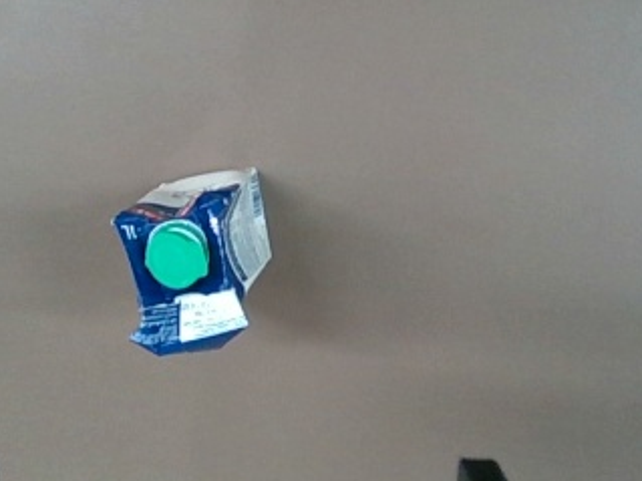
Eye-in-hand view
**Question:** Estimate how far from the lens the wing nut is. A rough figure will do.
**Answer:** I can't find the wing nut in this picture.

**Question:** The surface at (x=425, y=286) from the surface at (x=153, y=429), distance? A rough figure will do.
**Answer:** A string stretched from the surface at (x=425, y=286) to the surface at (x=153, y=429) would measure 240 mm.

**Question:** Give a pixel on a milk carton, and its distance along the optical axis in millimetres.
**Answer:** (x=192, y=262), 401 mm

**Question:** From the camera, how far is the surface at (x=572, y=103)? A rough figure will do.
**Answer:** Relative to the camera, the surface at (x=572, y=103) sits at a depth of 577 mm.

